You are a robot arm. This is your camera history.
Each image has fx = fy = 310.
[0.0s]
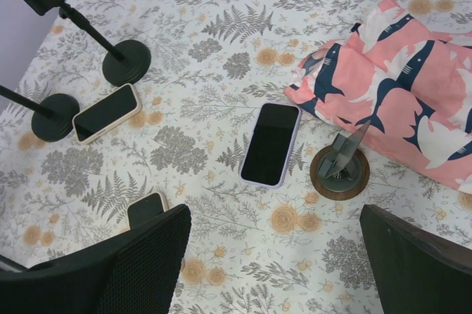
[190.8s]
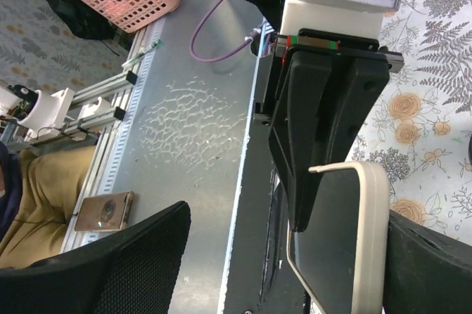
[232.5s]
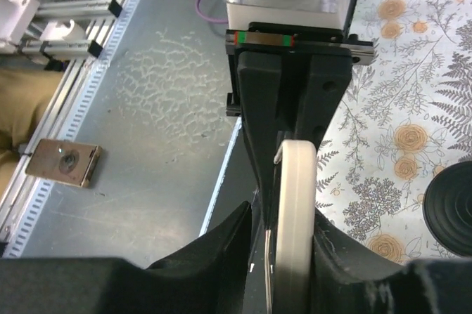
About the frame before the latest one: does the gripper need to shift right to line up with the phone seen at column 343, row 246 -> yes
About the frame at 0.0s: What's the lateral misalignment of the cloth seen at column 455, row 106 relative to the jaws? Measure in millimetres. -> right by 247 mm
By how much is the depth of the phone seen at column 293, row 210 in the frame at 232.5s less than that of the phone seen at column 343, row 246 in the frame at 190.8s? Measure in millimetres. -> 28 mm
